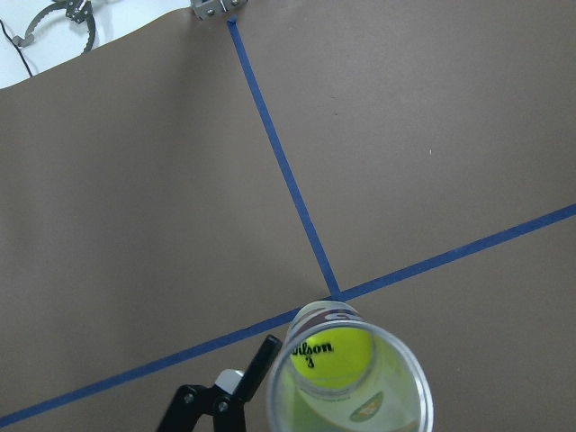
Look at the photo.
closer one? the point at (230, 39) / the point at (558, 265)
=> The point at (558, 265)
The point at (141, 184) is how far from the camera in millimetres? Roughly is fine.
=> ~482mm
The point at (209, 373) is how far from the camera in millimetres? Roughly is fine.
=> ~418mm
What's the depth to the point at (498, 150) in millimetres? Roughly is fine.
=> ~422mm
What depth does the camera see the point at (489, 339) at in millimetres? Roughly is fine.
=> ~382mm
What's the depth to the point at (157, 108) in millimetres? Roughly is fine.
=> ~502mm
